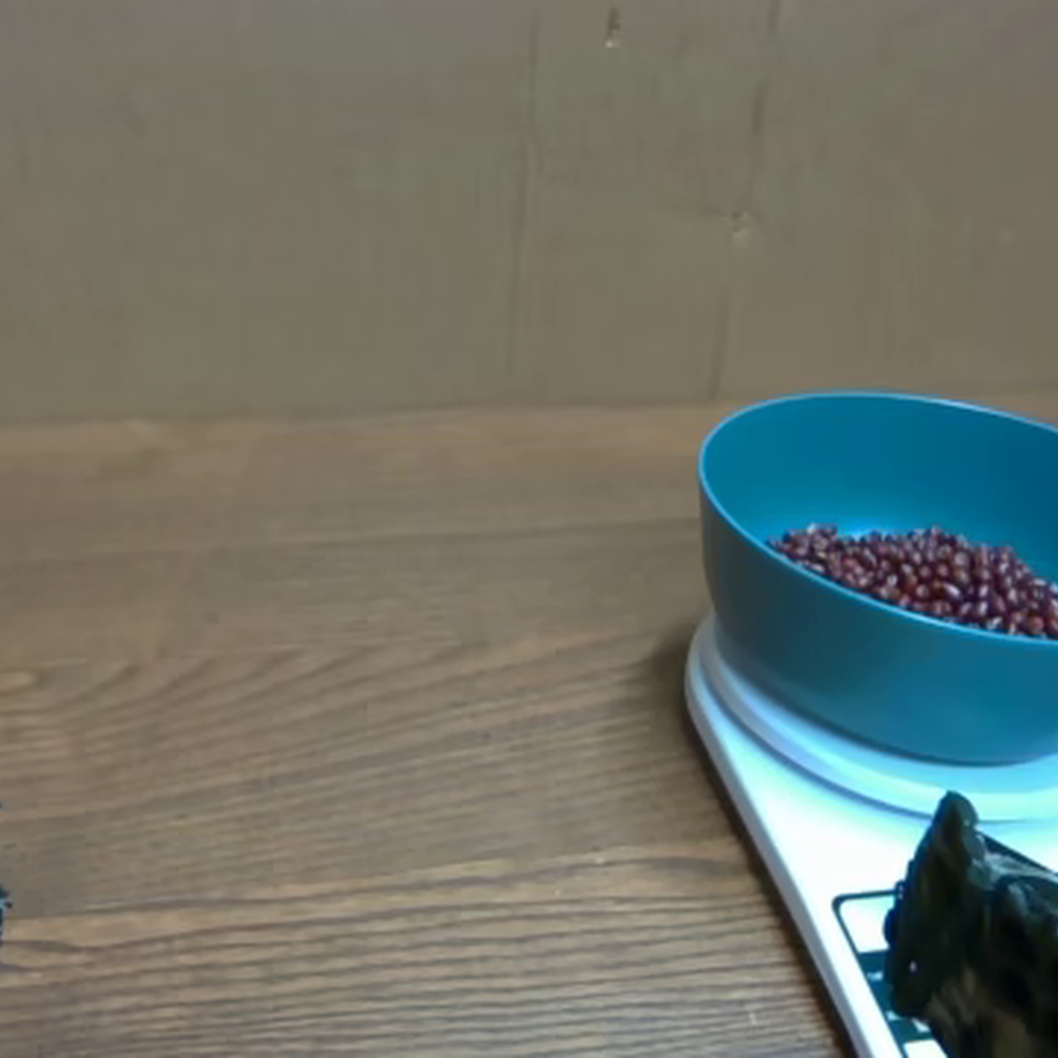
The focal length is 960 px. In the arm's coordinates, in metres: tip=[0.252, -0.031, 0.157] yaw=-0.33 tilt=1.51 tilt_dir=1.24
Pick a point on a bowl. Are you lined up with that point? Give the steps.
Bowl: at (856, 459)
Spot straight below the gripper: below the image
Offset right in the image ≈ 0.165 m
Offset up in the image ≈ 0.291 m
Image right, in the arm's axes = (cos(yaw), sin(yaw)) = (cos(-0.33), sin(-0.33)) = (0.946, -0.324)
Image up, in the arm's axes = (-sin(yaw), cos(yaw)) = (0.324, 0.946)
Move = offset right × image right + offset up × image up = 0.165 × (0.946, -0.324) + 0.291 × (0.324, 0.946) = (0.250, 0.222) m
Target = tip + move = (0.252, -0.031) + (0.250, 0.222) = (0.502, 0.191) m
Length of the move = √(0.250² + 0.222²) = 0.334 m
Lined up (within 0.02 m)? 0.334 ≥ 0.02, so no
